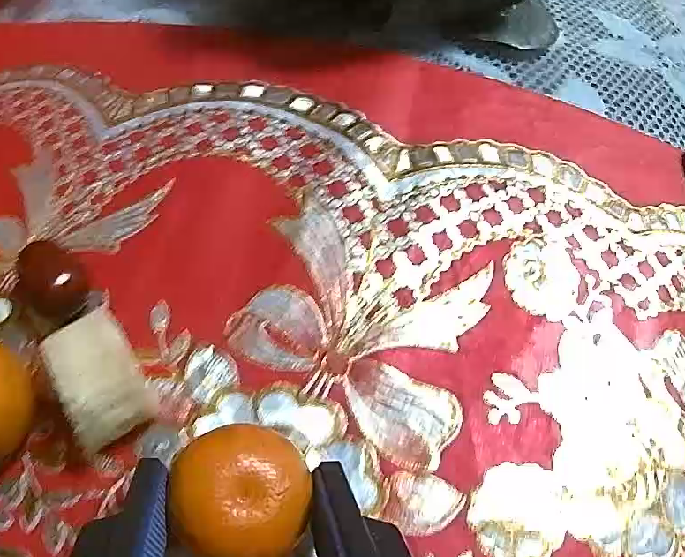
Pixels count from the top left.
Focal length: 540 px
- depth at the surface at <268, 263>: 0.161 meters
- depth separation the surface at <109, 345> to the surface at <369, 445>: 0.022 meters
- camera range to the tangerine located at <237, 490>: 0.102 meters
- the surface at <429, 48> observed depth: 0.221 meters
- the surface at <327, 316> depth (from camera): 0.153 meters
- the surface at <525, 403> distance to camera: 0.143 meters
